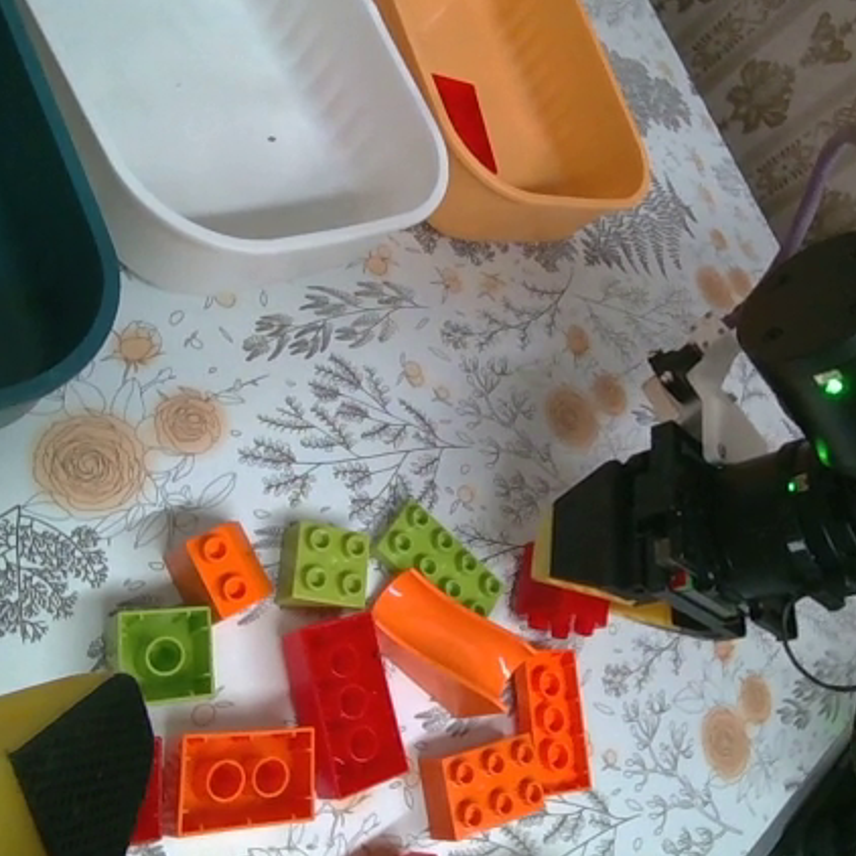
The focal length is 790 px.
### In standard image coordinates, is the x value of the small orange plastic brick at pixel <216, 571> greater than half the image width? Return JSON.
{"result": "no"}

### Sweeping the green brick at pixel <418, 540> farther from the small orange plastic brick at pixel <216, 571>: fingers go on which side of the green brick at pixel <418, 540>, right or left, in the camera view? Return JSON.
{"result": "left"}

